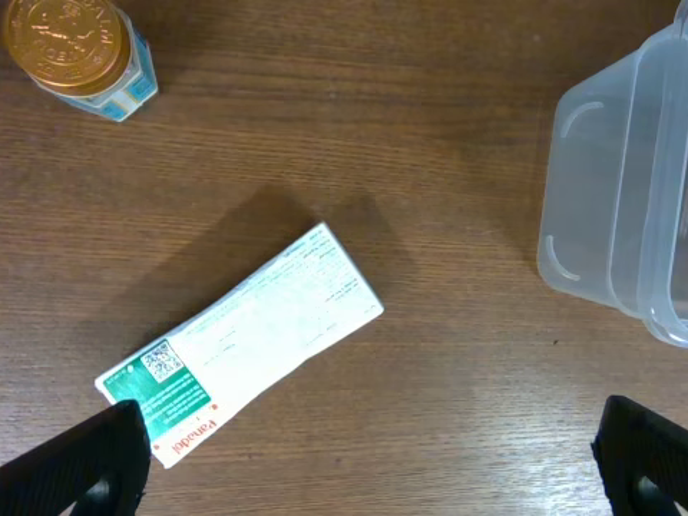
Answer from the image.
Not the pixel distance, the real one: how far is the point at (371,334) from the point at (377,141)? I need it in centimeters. About 10.1 cm
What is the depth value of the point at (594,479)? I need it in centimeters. About 26.8 cm
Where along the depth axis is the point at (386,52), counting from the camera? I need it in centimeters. About 23.8 cm
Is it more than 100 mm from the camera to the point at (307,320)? Yes
